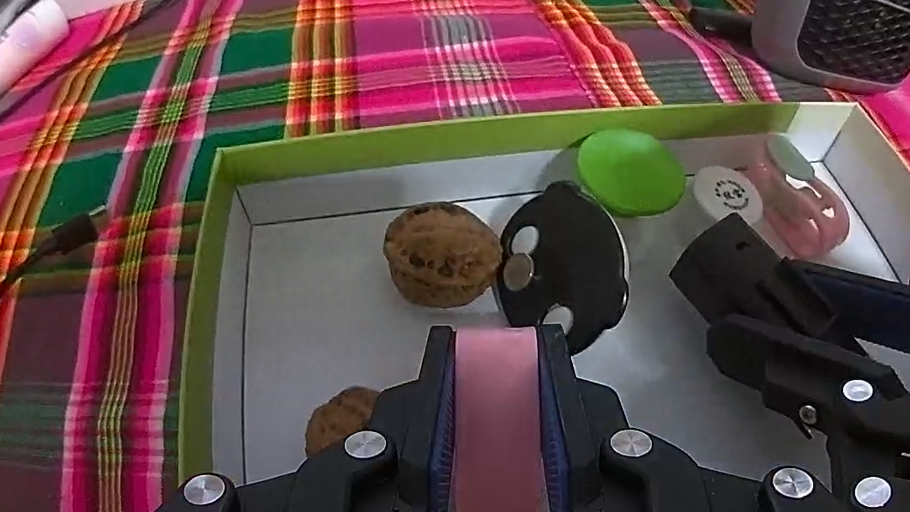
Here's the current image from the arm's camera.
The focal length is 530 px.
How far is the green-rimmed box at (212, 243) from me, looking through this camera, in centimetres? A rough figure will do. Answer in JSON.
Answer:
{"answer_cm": 12}
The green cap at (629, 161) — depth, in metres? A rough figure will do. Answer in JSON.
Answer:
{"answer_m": 0.15}
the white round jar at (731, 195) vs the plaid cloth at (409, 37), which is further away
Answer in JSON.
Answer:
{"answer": "plaid cloth"}
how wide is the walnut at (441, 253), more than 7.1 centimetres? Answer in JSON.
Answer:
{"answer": false}
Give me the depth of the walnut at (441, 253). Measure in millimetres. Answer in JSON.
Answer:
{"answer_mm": 134}
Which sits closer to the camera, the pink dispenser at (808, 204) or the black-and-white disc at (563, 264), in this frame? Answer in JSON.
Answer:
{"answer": "black-and-white disc"}
